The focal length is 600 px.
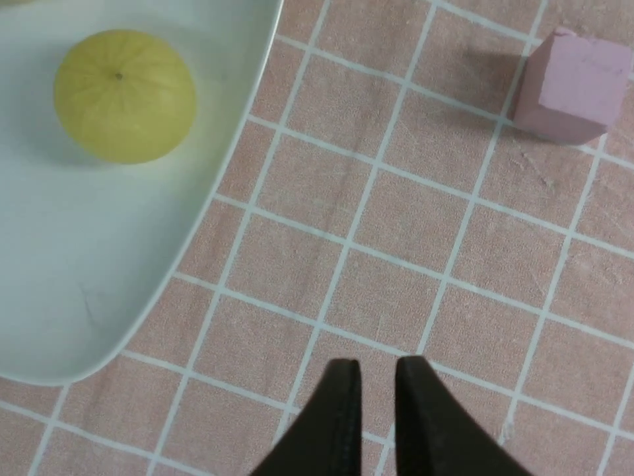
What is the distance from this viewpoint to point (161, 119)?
0.816 feet

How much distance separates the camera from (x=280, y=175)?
0.931 ft

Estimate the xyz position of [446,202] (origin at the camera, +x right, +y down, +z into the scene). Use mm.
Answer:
(61, -17, 281)

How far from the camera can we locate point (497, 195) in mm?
280

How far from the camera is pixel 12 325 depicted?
274 mm

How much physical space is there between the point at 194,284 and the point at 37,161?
9.0 cm

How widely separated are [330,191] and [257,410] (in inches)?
4.20

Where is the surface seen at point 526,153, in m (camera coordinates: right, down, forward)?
(0.100, -0.040, 0.281)

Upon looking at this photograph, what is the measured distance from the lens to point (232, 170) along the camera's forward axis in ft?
0.934

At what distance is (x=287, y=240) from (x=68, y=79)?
0.112m

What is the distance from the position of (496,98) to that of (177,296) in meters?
0.177

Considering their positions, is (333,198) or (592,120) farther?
(333,198)

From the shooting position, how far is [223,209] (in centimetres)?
28.3

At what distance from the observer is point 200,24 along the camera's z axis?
0.928ft

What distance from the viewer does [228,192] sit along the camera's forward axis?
0.284 m

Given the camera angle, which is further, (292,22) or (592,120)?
(292,22)

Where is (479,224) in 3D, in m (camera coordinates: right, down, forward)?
(0.077, -0.006, 0.279)

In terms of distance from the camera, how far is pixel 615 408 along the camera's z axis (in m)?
0.271

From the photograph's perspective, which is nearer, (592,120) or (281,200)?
(592,120)

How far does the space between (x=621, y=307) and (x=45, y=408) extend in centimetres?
27.0

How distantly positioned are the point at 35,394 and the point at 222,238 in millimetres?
109
